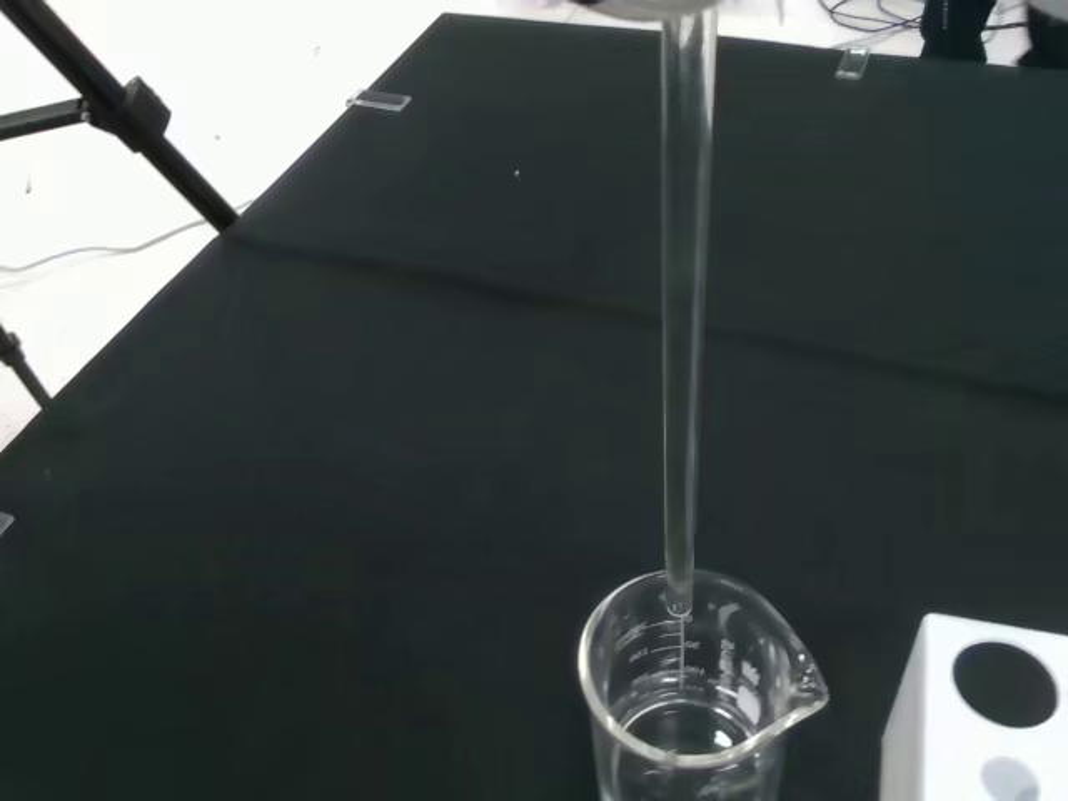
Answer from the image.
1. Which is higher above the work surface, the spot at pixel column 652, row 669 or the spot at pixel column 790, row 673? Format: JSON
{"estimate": "spot at pixel column 790, row 673"}
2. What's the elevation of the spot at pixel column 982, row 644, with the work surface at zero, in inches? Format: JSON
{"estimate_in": 3.2}
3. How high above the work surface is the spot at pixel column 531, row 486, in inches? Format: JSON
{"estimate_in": 0.0}
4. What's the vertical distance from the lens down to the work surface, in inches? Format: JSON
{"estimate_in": 14.8}
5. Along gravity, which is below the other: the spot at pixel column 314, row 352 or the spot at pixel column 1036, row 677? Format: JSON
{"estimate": "spot at pixel column 314, row 352"}
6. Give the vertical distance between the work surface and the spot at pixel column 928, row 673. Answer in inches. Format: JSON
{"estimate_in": 3.2}
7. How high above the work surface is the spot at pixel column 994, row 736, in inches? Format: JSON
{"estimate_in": 3.2}
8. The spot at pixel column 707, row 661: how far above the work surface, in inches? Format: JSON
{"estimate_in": 1.7}
